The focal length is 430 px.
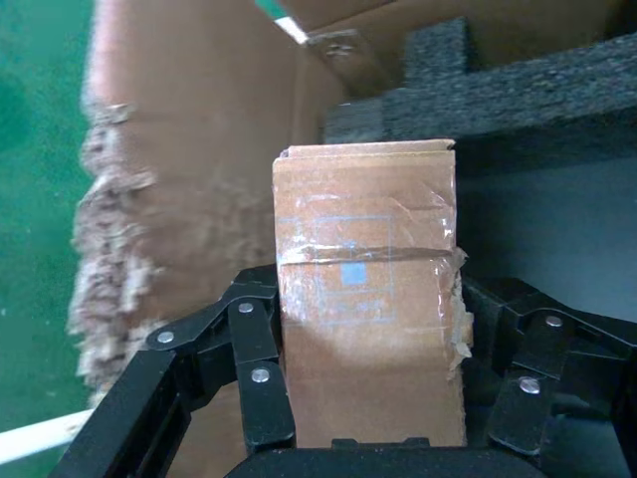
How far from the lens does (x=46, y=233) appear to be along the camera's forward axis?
417 millimetres

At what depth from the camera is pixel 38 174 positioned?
419 millimetres

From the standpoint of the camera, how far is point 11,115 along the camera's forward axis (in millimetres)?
407

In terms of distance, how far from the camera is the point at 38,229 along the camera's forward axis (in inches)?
16.24

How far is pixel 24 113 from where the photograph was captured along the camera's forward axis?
416mm

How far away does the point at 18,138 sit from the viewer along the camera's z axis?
40.9 cm

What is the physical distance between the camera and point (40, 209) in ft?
1.365
